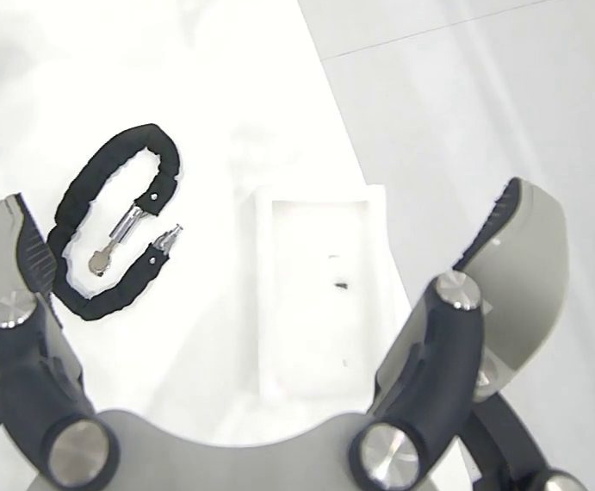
Prompt: Which object has the greater depth, the point at (393, 302) or the point at (585, 430)?
Response: the point at (585, 430)

Prompt: Guess how far the point at (199, 264) is from the lens.
Response: roughly 519 mm

Prompt: Let me check the distance from the point at (472, 12) to the point at (392, 250).
Response: roughly 802 mm

Prompt: Give the depth of the point at (538, 438) relative to the camera.
Response: roughly 1287 mm

Prompt: Estimate the distance between the camera and the point at (392, 250).
Response: roughly 1197 mm

Prompt: How far off is the point at (377, 25) from the point at (199, 264)?
Response: roughly 1016 mm

